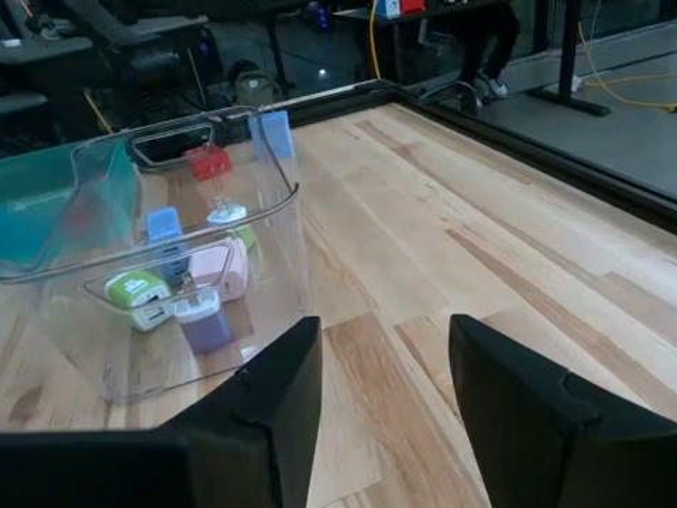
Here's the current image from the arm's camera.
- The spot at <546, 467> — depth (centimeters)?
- 6.5 cm from the camera.
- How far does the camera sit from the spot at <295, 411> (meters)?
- I'd say 0.072 m.
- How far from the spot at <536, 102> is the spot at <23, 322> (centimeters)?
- It's about 377.7 cm.
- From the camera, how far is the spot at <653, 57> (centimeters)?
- Its depth is about 382.2 cm.
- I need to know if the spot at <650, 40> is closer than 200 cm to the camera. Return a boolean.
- False
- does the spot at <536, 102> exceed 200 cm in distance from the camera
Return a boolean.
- True
